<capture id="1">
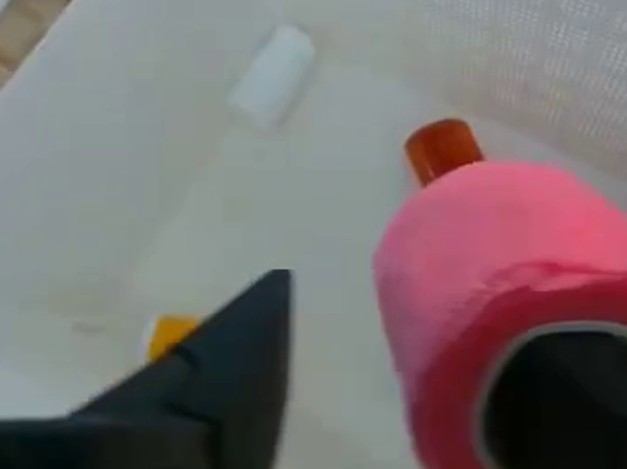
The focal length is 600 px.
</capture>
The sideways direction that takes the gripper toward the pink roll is right.
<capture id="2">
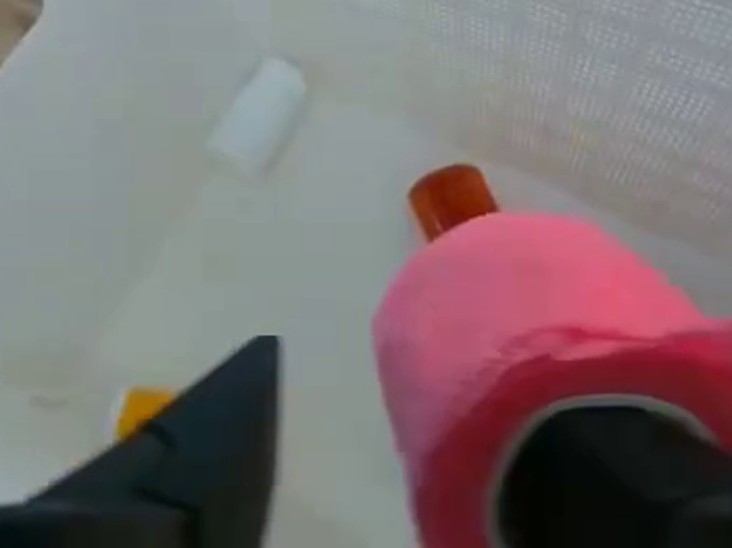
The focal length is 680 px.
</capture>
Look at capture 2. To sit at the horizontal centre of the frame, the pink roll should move left.
